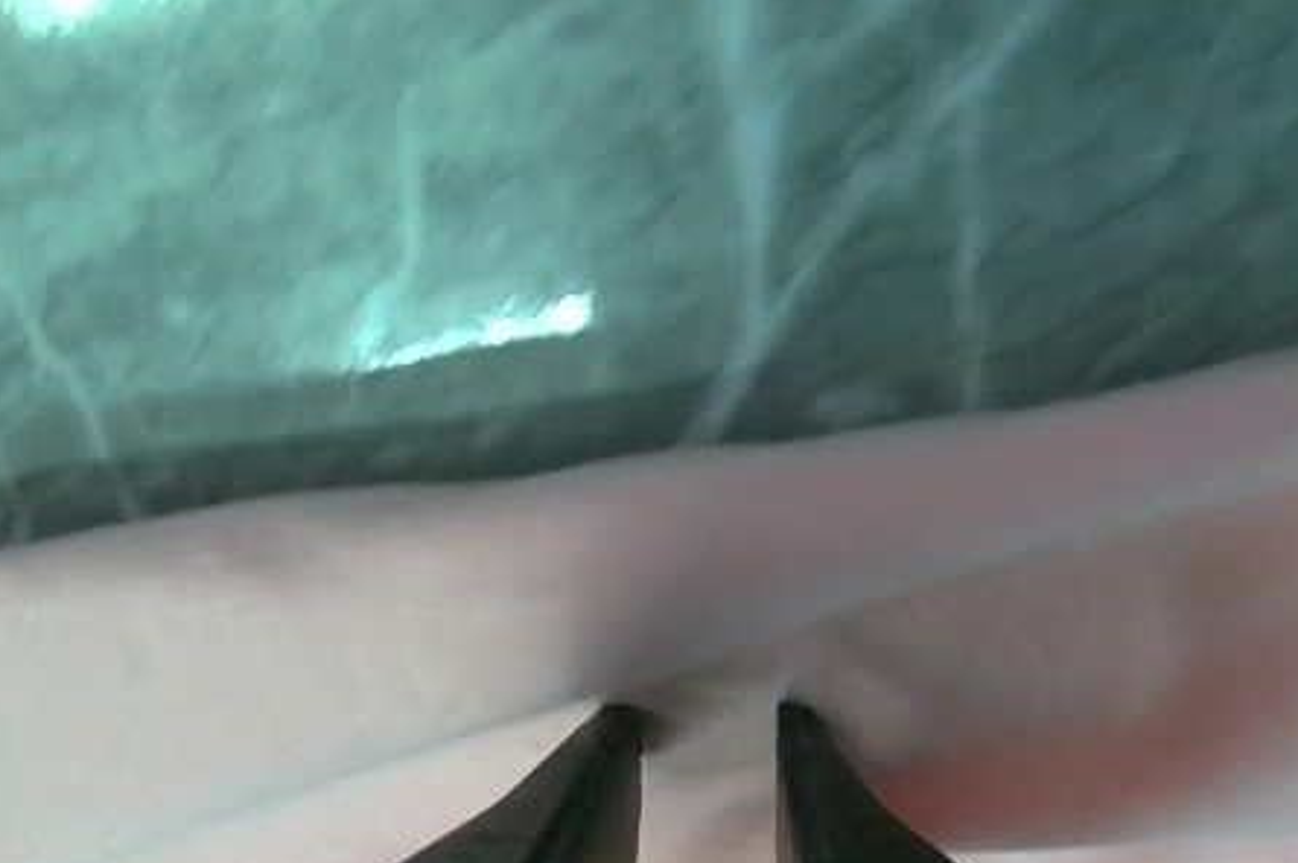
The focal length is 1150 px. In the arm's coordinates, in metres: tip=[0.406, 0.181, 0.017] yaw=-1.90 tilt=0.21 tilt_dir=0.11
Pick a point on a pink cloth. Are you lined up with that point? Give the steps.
Pink cloth: pixel (1270, 639)
Spot straight below the gripper: (706, 726)
Offset right in the image ≈ 0.066 m
Offset up in the image ≈ 0.021 m
Image right, in the arm's axes = (cos(yaw), sin(yaw)) = (cos(-1.90), sin(-1.90)) = (-0.323, -0.946)
Image up, in the arm's axes = (-sin(yaw), cos(yaw)) = (0.946, -0.323)
Move = offset right × image right + offset up × image up = 0.066 × (-0.323, -0.946) + 0.021 × (0.946, -0.323) = (-0.001, -0.069) m
Target = tip + move = (0.406, 0.181) + (-0.001, -0.069) = (0.405, 0.112) m
Distance to move = √((-0.001)² + (-0.069)²) = 0.069 m
Lined up (within 0.02 m)? 0.069 ≥ 0.02, so no
